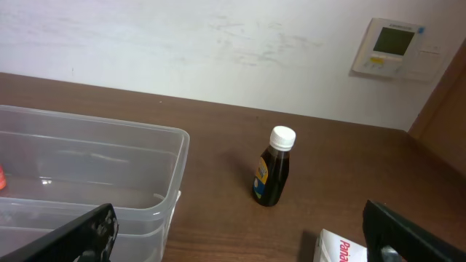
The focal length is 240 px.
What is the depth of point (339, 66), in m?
0.607
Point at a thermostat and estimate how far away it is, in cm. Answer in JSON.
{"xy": [389, 46], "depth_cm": 58.4}
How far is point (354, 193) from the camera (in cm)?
40.0
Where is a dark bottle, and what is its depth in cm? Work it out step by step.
Location: (271, 177)
Edges: (259, 161), (288, 170)
Apparent size = sqrt((288 - 259)**2 + (170 - 161)**2) = 30 px
True size ~ 3.9 cm
Depth = focal length * true size / apparent size = 240 * 3.9 / 30 = 31.2 cm
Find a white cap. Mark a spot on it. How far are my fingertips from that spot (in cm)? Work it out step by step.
Where the fingertips would meet: pixel (230, 216), depth ~ 9.5 cm
White cap: pixel (284, 135), depth ~ 29.4 cm
Forward = object depth - fingertip depth = 29.4 - 9.5 = 19.9 cm
Right of the fingertips ~ 6.7 cm
Down from the fingertips ~ -2.9 cm
Distance = sqrt(forward**2 + right**2 + down**2) = sqrt(19.9**2 + 6.7**2 + (-2.9)**2) = 21.2 cm
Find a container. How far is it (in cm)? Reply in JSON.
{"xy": [81, 162], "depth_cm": 29.6}
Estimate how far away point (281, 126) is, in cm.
30.5
